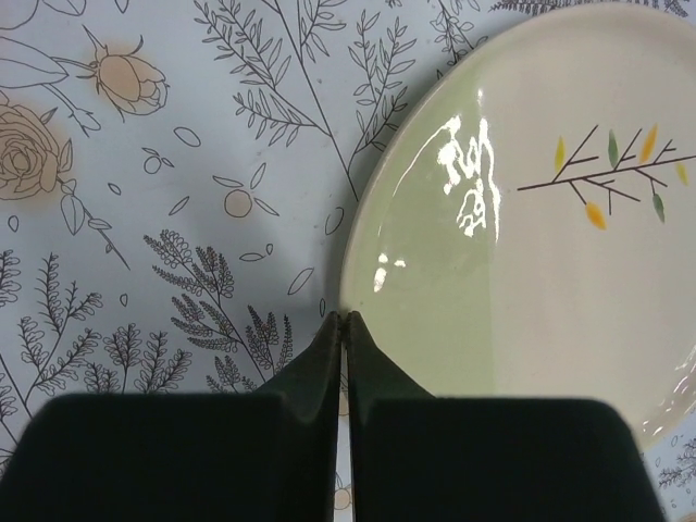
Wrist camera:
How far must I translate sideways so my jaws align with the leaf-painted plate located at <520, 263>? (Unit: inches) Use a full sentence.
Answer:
Laterally, the leaf-painted plate located at <520, 263> lies away from the gripper tips by 2.8in to the right.
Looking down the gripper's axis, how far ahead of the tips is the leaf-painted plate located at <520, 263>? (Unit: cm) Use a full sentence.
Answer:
The axial distance from the jaws to the leaf-painted plate located at <520, 263> is 2.9cm.
